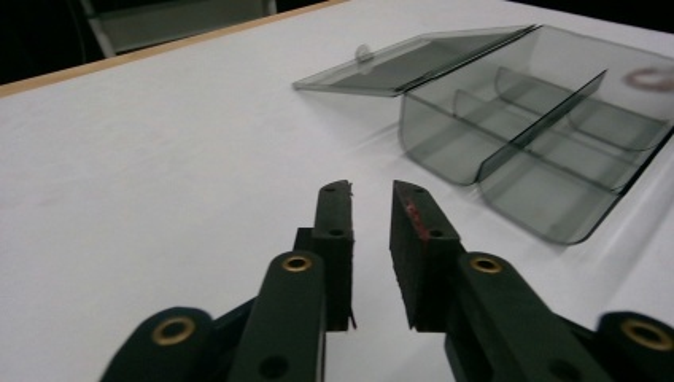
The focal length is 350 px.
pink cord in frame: No
the point at (170, 222) depth: 19 centimeters
pixel of the box: (525, 136)
